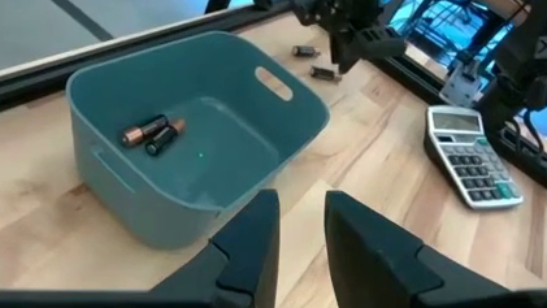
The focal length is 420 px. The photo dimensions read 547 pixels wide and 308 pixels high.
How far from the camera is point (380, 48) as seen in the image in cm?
46.7

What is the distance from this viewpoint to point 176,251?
1.058 feet

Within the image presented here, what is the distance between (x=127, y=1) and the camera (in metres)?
2.136

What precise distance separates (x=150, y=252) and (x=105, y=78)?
138mm

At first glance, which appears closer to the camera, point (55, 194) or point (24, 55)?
point (55, 194)

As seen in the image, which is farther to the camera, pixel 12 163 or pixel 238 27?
pixel 238 27

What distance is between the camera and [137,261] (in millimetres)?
306

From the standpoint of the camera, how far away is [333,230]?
0.094 meters

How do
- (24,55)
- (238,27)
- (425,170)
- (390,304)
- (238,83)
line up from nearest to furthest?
(390,304) → (238,83) → (425,170) → (238,27) → (24,55)

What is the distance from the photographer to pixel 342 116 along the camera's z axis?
0.557 m

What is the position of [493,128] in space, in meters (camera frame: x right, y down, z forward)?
(0.340, -0.041, 0.657)

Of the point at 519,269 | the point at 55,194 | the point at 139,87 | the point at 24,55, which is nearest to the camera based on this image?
the point at 55,194

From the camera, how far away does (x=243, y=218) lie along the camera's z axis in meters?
0.085

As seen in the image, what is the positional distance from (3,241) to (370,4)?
428 mm

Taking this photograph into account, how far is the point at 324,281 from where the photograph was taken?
14.33 inches

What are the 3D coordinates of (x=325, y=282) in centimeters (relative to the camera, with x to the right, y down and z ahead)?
(4.4, 10.9, 36.3)

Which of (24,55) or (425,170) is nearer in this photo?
(425,170)

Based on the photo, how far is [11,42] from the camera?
1615 mm

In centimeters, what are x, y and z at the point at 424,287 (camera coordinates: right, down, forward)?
(2.1, 1.9, 6.0)

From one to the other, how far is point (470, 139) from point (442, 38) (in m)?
2.710

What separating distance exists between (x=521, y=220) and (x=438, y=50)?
264.0 cm

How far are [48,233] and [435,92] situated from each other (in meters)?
0.600

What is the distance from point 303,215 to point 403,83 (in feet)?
1.271
